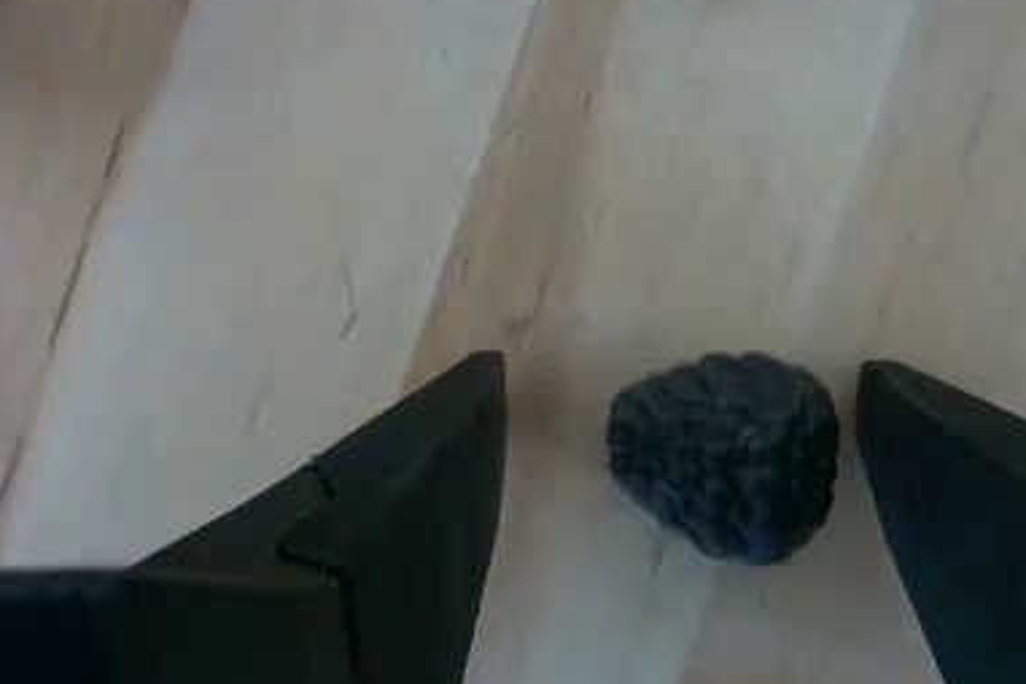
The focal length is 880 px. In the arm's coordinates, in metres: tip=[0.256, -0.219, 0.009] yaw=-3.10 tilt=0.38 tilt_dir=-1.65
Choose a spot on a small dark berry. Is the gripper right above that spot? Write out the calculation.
Small dark berry: at (731, 453)
Spot straight below the gripper: (686, 391)
Gap right in the image ≈ 0.002 m
Gap up in the image ≈ -0.004 m
Image right, in the arm's axes = (cos(yaw), sin(yaw)) = (cos(-3.10), sin(-3.10)) = (-0.999, -0.042)
Image up, in the arm's axes = (-sin(yaw), cos(yaw)) = (0.042, -0.999)
Move = gap right × image right + gap up × image up = 0.002 × (-0.999, -0.042) + (-0.004) × (0.042, -0.999) = (-0.002, 0.004) m
New position = tip + move = (0.256, -0.219) + (-0.002, 0.004) = (0.254, -0.215) m
Length of the move = √((-0.002)² + 0.004²) = 0.004 m
Lined up (within 0.02 m)? 0.004 < 0.02, so yes
